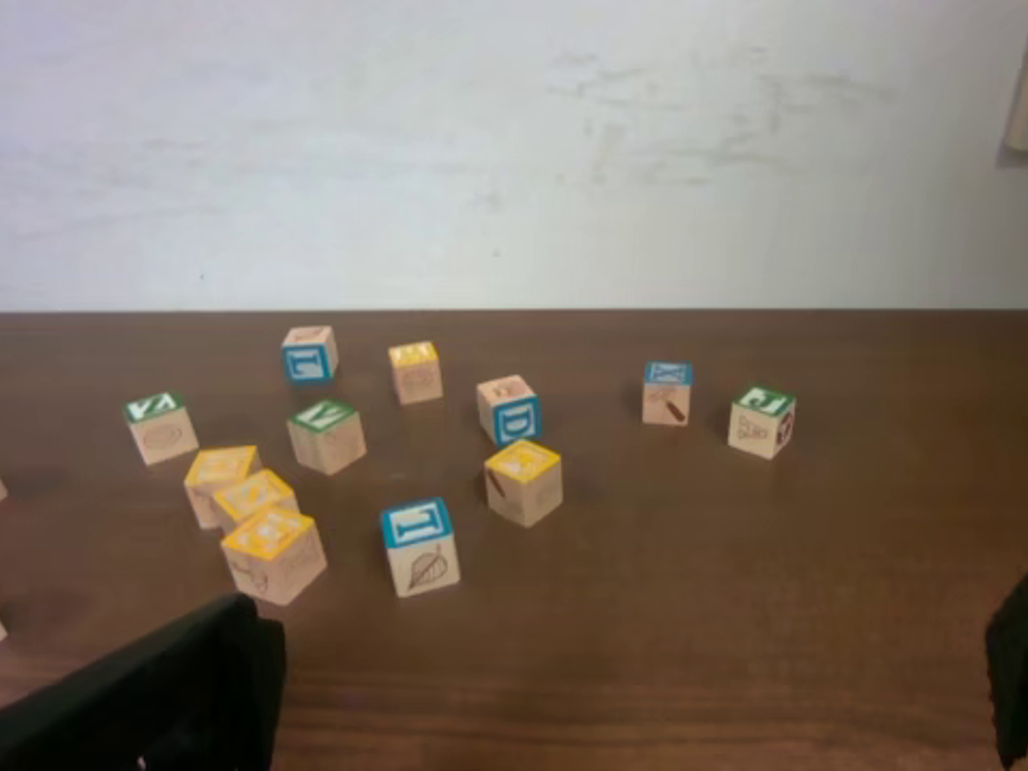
the block @ x=418, y=527 grip opening (m) = 0.029
straight-line distance the blue-edged cube @ x=307, y=345 to the block @ x=418, y=527 (m) = 0.231
the blue-edged cube @ x=307, y=345 - width (m) = 0.037
the block @ x=418, y=527 estimated length (m) = 0.043
closer: the block @ x=418, y=527 or the blue-edged cube @ x=307, y=345 = block
